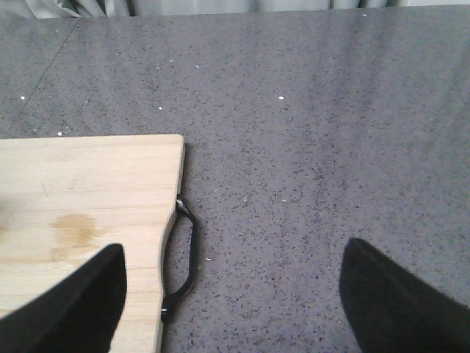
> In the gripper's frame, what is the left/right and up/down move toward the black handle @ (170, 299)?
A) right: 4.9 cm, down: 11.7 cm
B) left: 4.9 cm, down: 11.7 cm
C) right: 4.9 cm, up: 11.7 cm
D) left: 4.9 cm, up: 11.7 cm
B) left: 4.9 cm, down: 11.7 cm
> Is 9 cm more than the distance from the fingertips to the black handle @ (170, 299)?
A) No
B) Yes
A) No
